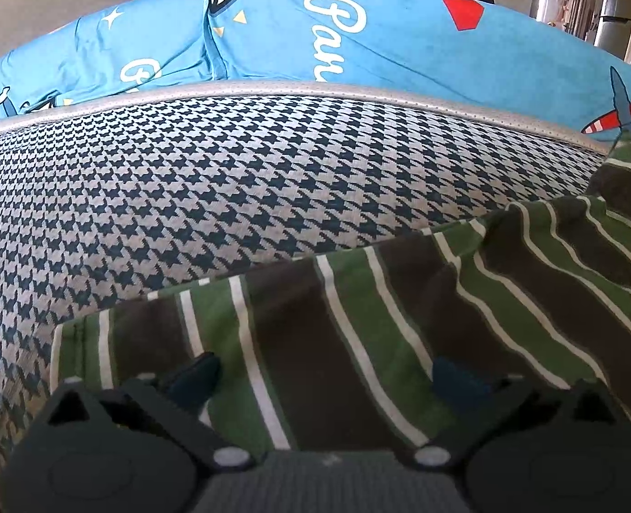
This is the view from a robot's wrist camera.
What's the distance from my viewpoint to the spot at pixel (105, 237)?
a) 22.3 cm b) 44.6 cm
a

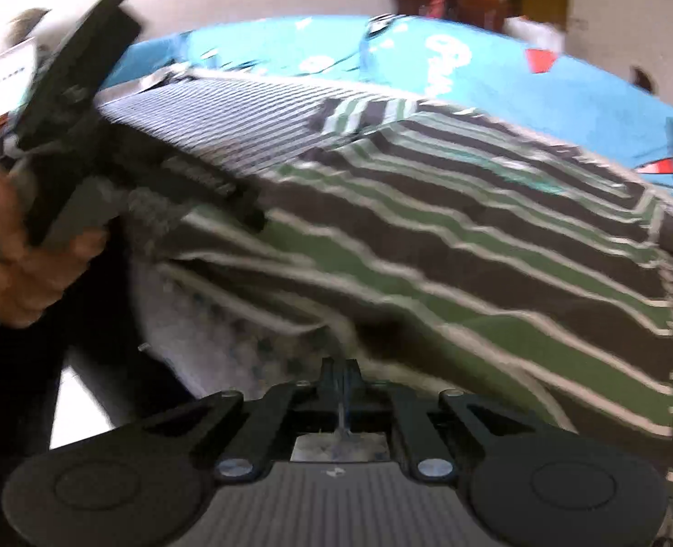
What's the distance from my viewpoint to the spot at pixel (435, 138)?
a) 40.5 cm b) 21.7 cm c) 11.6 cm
a

